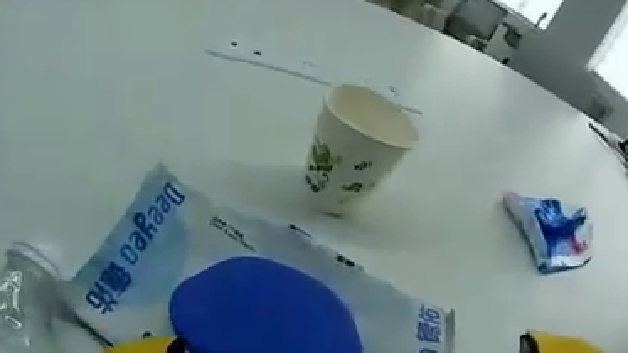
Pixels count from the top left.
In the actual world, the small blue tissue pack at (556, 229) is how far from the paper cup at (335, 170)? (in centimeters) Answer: about 28.5 centimeters
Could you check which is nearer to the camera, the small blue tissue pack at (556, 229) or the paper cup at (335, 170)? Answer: the paper cup
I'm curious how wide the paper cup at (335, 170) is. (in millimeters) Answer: about 60 millimeters
